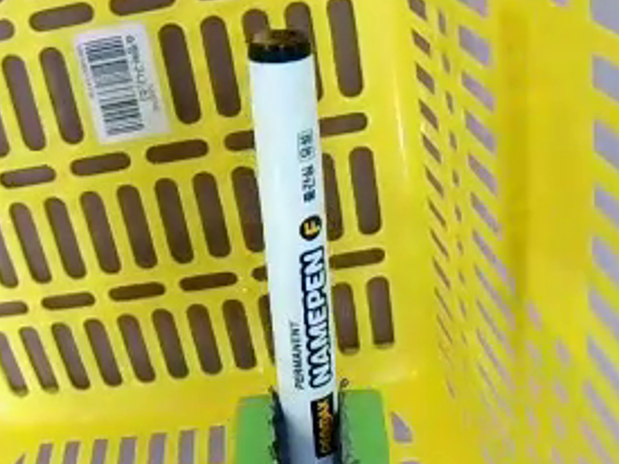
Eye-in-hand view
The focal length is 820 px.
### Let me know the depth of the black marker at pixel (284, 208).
I'd say 0.116 meters.

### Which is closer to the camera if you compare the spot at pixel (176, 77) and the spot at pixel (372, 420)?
the spot at pixel (372, 420)

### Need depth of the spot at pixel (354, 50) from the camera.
It's 0.261 meters away.

